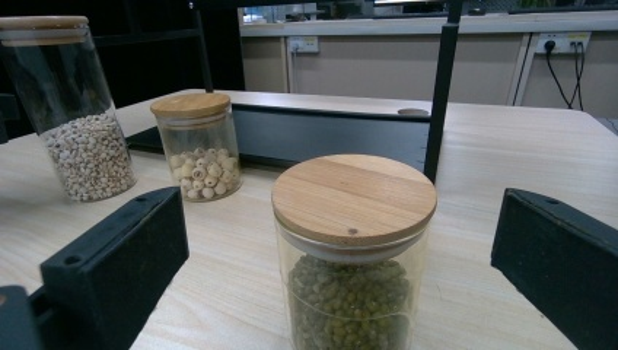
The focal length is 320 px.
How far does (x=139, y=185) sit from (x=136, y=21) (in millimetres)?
234

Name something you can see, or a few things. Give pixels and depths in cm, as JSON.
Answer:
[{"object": "black two-tier metal shelf", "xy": [328, 134], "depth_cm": 43.8}, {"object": "tall jar", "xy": [77, 110], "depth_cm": 27.9}]

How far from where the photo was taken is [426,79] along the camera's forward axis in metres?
1.714

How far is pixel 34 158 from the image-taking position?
410mm

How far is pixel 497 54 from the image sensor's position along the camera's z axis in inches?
60.79

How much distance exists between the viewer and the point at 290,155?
14.81 inches

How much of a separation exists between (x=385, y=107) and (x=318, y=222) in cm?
53.3

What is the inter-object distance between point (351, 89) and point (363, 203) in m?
1.871

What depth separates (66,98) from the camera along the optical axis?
0.892 feet

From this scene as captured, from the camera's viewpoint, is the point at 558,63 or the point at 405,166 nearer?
the point at 405,166

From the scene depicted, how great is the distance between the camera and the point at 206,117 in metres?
0.268

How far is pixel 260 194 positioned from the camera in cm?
30.6

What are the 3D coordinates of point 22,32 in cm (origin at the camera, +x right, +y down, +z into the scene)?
(-22.1, -11.1, 24.4)

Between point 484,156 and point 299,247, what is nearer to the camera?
point 299,247

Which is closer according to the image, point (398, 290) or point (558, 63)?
point (398, 290)

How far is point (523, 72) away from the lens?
1.510m

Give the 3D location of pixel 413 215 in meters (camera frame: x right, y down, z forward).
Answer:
(0.037, 0.014, 0.113)

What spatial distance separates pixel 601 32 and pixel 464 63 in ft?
1.723
